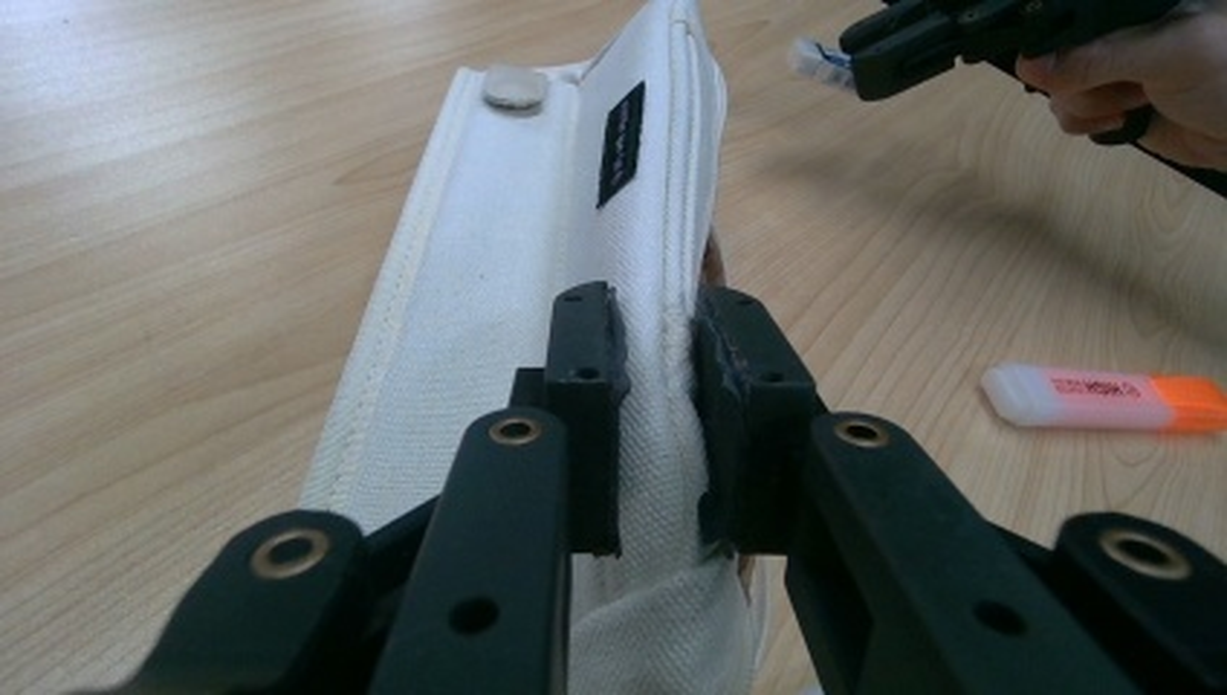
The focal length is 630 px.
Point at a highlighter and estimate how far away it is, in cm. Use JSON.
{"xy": [1046, 398], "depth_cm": 23.9}
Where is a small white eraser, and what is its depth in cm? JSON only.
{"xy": [516, 85], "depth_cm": 26.8}
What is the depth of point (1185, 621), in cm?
5.2
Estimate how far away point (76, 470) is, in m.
0.152
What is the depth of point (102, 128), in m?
0.218
